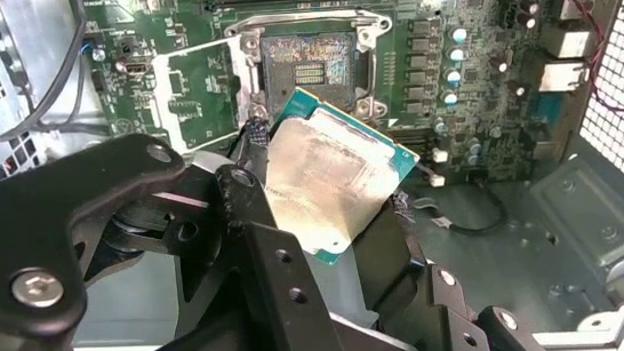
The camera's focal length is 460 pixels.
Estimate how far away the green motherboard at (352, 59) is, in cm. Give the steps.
Actual size ≈ 29.9 cm
Edge pixels: (93, 59), (584, 59)
Size in the image = 584 - 93 = 491 px
Depth = focal length * actual size / size in the image = 460 * 29.9 / 491 = 28.0 cm
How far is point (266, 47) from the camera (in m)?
0.281
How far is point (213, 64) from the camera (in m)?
0.292
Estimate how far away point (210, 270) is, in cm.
9.9
